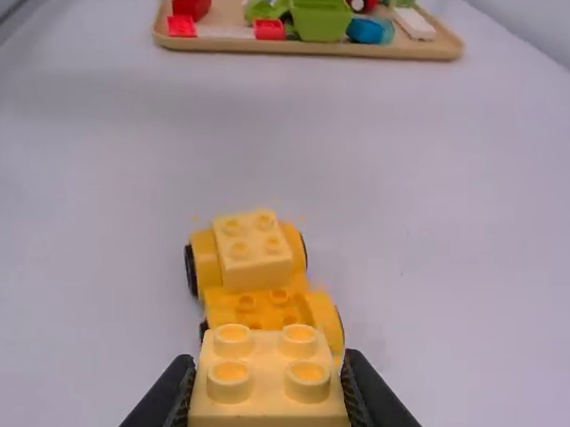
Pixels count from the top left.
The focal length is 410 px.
[request] does point (349,15) sit further than 60 cm away from the lens
Answer yes or no.
[reply] No.
[request] Estimate the distance that separates the paler yellow block at (253,250) and point (402,151). Report lengths in cm.
[reply] 19.9 cm.
[request] How much distance separates the camera from the paler yellow block at (253,250), in cm?
[reply] 18.9 cm.
[request] How far is point (548,43) to point (349,15), in cm?
[reply] 32.2 cm.
[request] How far does point (43,202) lie from the point of view of this shot, in cm?
[reply] 25.5 cm.
[request] which is nearer, point (415,116) or point (425,45)
[reply] Point (415,116).
[request] Camera-to-point (530,38) range, in cm?
[reply] 61.1 cm.
